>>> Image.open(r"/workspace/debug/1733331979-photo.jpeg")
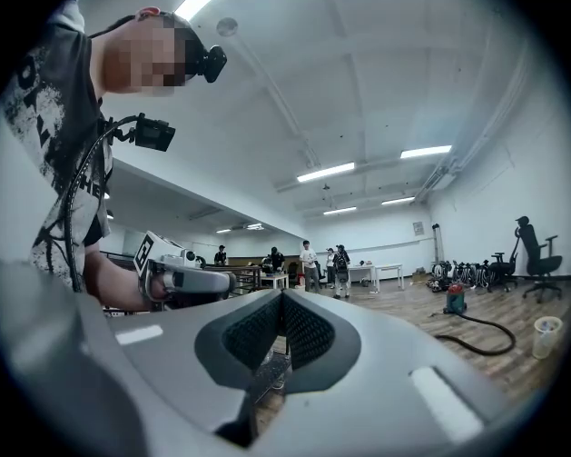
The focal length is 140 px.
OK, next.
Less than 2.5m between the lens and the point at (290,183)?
Nope.

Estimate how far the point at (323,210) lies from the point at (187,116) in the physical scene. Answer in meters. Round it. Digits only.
5.3

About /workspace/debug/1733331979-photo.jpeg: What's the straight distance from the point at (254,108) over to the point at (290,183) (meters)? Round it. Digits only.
2.5

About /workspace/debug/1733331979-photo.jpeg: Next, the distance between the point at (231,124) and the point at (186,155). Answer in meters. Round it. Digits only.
1.1

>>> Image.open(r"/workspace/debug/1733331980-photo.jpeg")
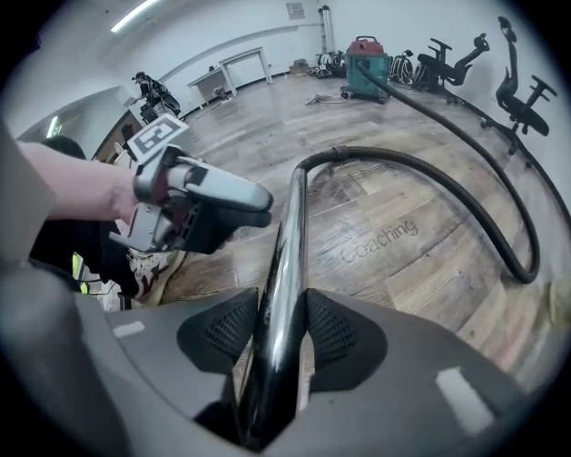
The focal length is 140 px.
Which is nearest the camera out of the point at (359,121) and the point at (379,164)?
point at (379,164)

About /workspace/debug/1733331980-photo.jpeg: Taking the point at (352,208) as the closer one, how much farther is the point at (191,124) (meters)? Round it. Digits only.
1.3

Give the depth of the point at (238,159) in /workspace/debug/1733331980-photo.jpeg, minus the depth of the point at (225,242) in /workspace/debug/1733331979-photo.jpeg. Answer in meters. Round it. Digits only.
-5.5

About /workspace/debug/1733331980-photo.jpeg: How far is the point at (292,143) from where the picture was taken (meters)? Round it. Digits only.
0.5

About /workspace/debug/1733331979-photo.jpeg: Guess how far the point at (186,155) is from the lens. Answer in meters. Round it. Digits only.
2.0

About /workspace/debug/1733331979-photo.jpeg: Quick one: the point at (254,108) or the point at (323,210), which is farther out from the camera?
point at (323,210)

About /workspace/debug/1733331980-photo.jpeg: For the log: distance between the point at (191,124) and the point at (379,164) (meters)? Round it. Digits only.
2.7

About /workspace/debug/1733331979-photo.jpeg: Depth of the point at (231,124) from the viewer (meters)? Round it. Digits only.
2.3

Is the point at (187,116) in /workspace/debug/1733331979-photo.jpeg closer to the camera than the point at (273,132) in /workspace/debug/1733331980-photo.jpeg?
Nope.

